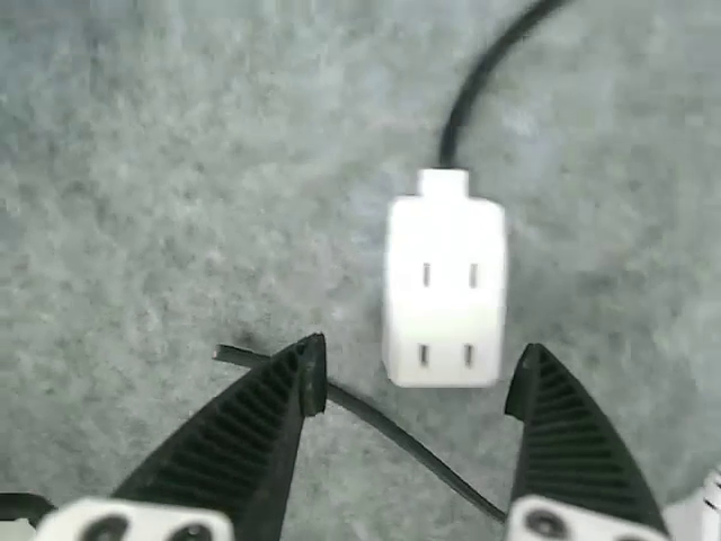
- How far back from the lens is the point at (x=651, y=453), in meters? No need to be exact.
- 0.18 meters
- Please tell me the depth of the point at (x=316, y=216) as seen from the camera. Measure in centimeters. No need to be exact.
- 14 centimeters
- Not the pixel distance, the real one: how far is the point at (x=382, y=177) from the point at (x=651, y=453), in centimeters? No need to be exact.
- 13 centimeters
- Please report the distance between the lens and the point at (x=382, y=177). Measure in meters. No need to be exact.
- 0.14 meters
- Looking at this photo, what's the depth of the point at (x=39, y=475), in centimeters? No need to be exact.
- 16 centimeters
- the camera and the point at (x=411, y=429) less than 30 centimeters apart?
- yes
